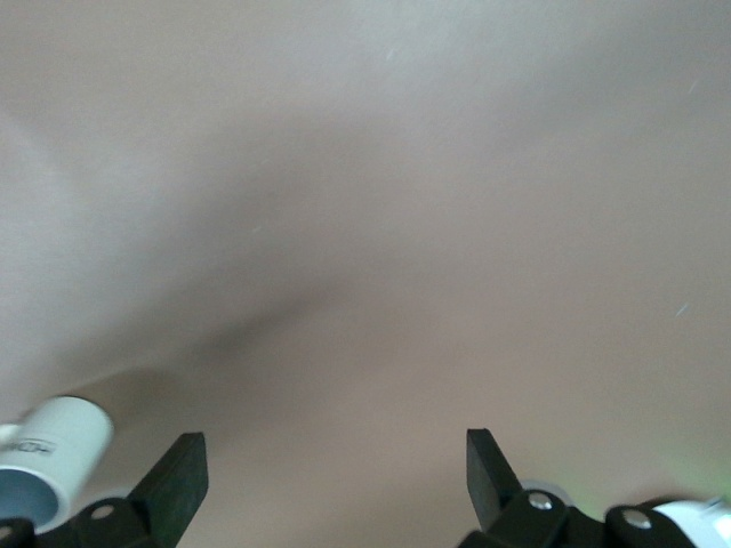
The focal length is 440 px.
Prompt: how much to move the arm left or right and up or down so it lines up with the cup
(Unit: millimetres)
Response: 270 to the left, then 123 down

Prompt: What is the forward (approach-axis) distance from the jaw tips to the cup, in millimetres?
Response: 218

